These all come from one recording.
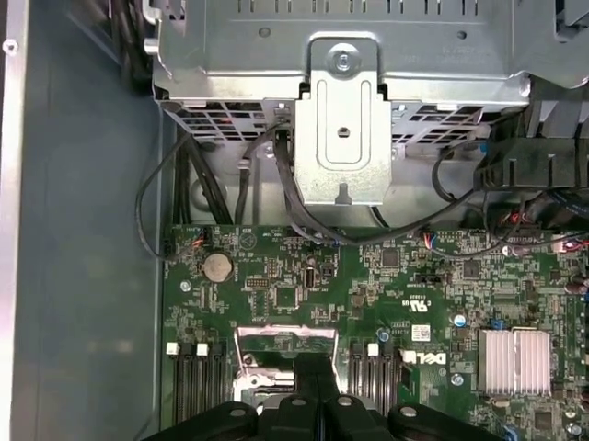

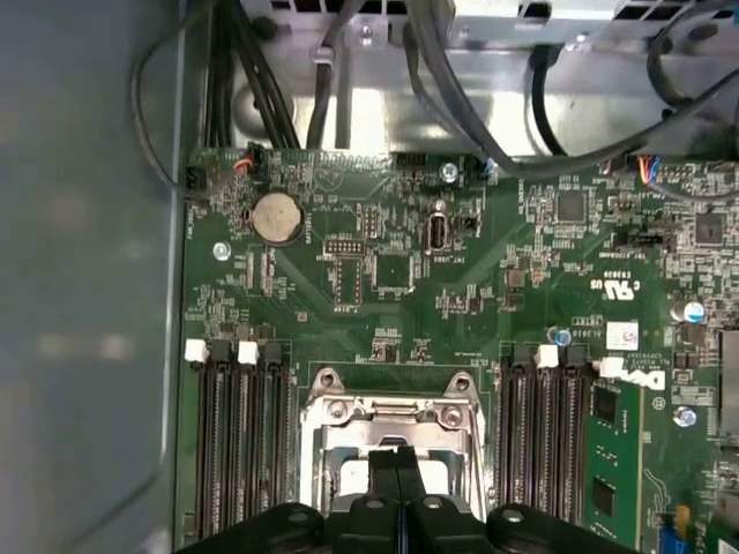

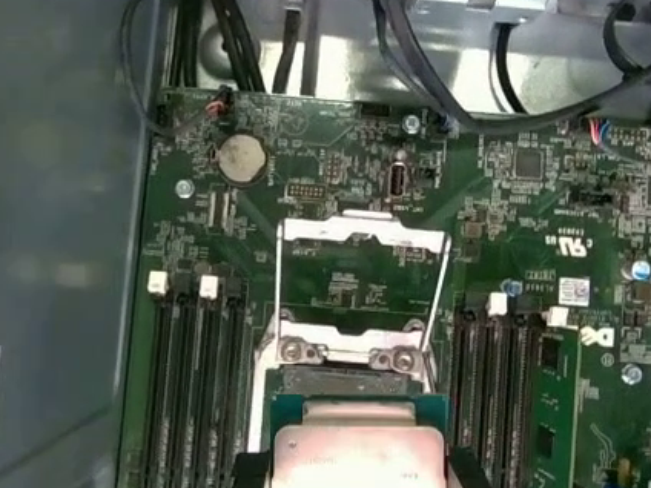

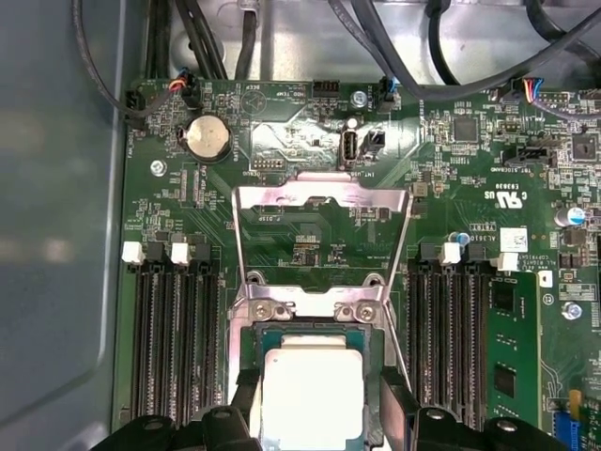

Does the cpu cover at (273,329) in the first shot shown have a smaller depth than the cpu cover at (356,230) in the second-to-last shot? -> nope
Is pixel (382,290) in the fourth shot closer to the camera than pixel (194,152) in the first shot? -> yep
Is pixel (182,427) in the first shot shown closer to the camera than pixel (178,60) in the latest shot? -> yep
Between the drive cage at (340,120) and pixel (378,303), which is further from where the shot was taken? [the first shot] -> pixel (378,303)
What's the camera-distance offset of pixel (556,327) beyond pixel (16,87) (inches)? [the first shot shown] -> 5.6 in
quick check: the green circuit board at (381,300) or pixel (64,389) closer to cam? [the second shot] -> pixel (64,389)
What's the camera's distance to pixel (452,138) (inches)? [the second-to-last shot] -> 10.3 in
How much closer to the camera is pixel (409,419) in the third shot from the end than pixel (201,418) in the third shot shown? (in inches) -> 2.6 in
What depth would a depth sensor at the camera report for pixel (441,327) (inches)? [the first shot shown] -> 10.2 in
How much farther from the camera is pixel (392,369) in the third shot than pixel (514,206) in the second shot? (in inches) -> 2.3 in
